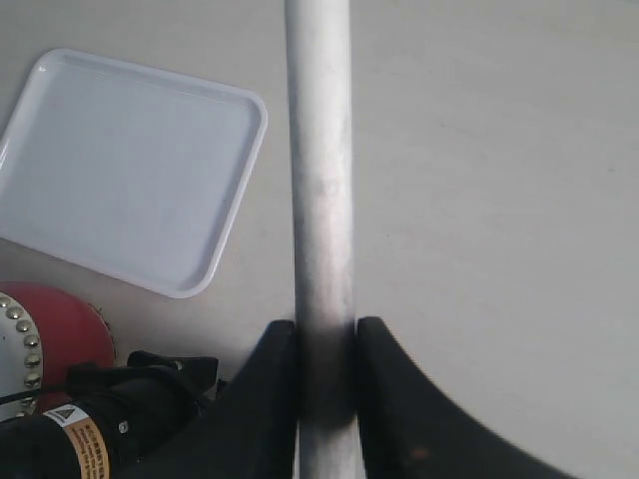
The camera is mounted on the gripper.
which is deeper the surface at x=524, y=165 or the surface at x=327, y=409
the surface at x=524, y=165

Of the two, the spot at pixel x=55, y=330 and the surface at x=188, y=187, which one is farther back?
the surface at x=188, y=187

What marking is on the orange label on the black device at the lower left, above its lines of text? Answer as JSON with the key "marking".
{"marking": "warning triangle"}

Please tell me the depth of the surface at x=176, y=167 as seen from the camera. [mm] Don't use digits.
four hundred sixty millimetres

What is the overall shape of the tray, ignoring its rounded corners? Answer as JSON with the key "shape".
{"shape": "rectangle"}

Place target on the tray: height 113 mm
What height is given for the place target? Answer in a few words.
113 mm

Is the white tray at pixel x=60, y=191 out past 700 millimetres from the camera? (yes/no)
no

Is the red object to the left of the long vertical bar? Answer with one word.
Yes

